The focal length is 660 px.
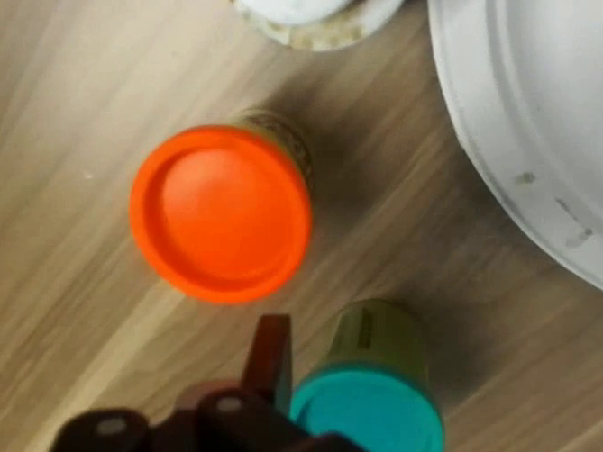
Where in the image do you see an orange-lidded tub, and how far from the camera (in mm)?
[221, 212], 185 mm

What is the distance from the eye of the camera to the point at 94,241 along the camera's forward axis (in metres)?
0.26

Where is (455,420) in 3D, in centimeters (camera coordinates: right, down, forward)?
(6.2, 7.9, 26.0)

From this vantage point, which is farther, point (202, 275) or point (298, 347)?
point (298, 347)

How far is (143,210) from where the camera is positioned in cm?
18.6

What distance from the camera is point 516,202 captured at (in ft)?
0.65

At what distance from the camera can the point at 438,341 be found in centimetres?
24.7

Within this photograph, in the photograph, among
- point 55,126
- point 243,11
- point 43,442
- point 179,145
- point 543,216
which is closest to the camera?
point 243,11

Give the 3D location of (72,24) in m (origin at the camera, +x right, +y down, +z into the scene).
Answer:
(-0.075, -0.067, 0.227)

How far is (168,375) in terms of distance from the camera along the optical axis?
27.8 cm

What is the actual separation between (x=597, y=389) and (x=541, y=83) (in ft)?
0.40

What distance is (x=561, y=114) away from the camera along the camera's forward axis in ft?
0.67

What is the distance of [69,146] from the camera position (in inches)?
9.65

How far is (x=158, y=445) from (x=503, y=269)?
15.5 centimetres

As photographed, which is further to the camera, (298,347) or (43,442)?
(43,442)

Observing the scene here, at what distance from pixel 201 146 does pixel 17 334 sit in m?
0.16

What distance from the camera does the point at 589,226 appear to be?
198mm

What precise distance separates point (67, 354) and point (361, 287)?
0.13 meters
